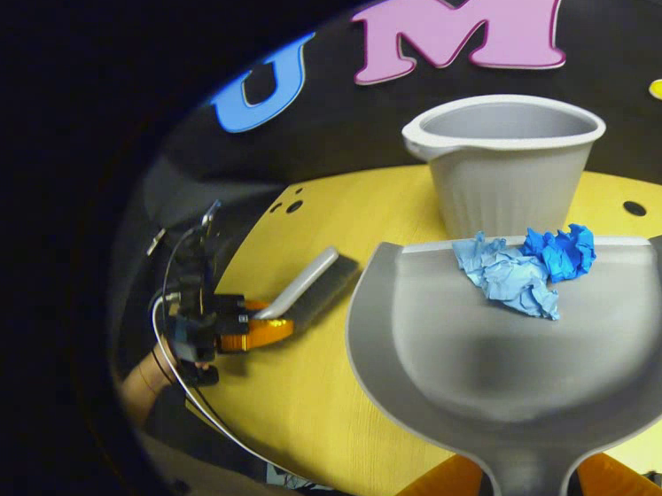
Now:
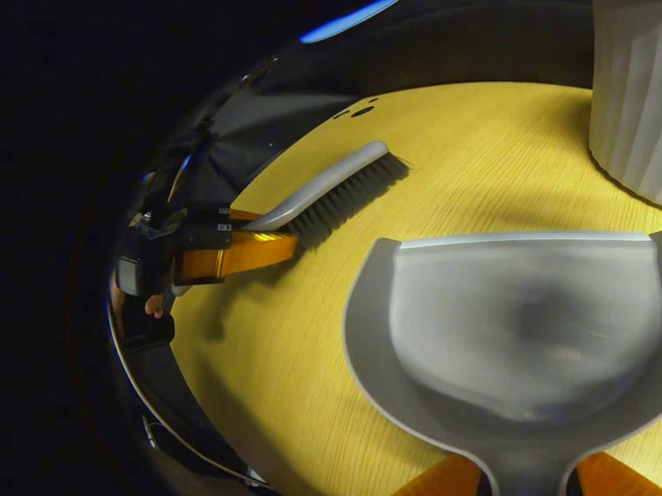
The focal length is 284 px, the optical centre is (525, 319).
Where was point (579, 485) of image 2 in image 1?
on the gripper
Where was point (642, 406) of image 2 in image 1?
on the gripper
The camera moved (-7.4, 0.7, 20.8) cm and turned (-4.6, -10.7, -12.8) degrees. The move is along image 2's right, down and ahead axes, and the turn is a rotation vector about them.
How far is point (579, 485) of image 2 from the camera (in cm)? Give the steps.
Same point in image 1: it moves with the camera, so can't triangulate
Depth ≈ 9.4 cm
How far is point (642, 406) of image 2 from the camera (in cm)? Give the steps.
Same point in image 1: it moves with the camera, so can't triangulate
Depth ≈ 13.2 cm
